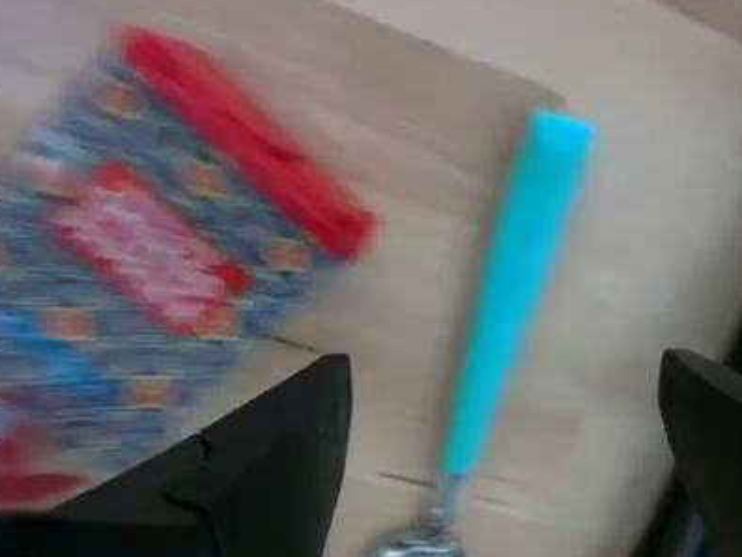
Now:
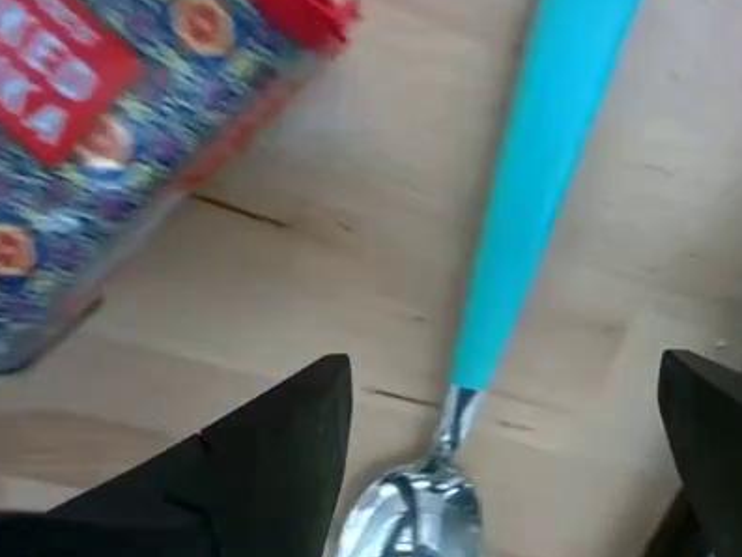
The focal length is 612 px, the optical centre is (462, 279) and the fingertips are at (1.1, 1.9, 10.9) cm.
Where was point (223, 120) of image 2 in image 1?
[293, 307]
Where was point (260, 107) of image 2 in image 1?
[318, 296]
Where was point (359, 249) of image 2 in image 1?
[374, 366]
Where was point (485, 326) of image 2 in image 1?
[469, 423]
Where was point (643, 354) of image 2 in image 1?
[595, 445]
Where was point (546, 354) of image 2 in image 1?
[519, 442]
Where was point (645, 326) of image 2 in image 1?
[595, 422]
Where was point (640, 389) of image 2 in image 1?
[593, 471]
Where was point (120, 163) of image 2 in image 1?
[226, 335]
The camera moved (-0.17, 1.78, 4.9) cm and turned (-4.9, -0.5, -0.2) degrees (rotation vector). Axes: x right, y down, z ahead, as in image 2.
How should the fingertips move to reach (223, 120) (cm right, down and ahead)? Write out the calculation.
In image 1: (293, 307)
Lens distortion: small
Corrected for the turn = (293, 307) rotated by (4.9, 0.5, 0.2) degrees = (299, 254)
Disparity in y = 254 - 120 = 134 px
Pixels from centre = 254 - 279 = -25 px
Depth = (focal length * move down - pixels from centre * move ahead) / disparity = (612 * 1.78 - (-25) * 4.9) / 134 = (1089.36 - (-122.5)) / 134 = 1211.86 / 134 = 9.0 cm
Right of the camera = (x - centre x) * depth / focal length = (223 - 462) * 9.0 / 612 = -3.5 cm
Down from the camera = (y - centre y) * depth / focal length = (120 - 279) * 9.0 / 612 = -2.3 cm
From the fingertips = (right, down, depth) - fingertips = (-3.5, -2.3, 9.0) - (1.1, 1.9, 10.9) = (-4.6, -4.2, -1.9) cm
Between the fingers? no
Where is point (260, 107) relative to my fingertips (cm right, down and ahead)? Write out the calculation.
In image 1: (318, 296)
Lens distortion: small
Corrected for the turn = (318, 296) rotated by (4.9, 0.5, 0.2) degrees = (323, 243)
Disparity in y = 243 - 107 = 136 px
Pixels from centre = 243 - 279 = -36 px
Depth = (focal length * move down - pixels from centre * move ahead) / disparity = (612 * 1.78 - (-36) * 4.9) / 136 = (1089.36 - (-176.4)) / 136 = 1265.76 / 136 = 9.3 cm
Right of the camera = (x - centre x) * depth / focal length = (260 - 462) * 9.3 / 612 = -3.1 cm
Down from the camera = (y - centre y) * depth / focal length = (107 - 279) * 9.3 / 612 = -2.6 cm
From the fingertips = (right, down, depth) - fingertips = (-3.1, -2.6, 9.3) - (1.1, 1.9, 10.9) = (-4.2, -4.5, -1.6) cm
Between the fingers? no
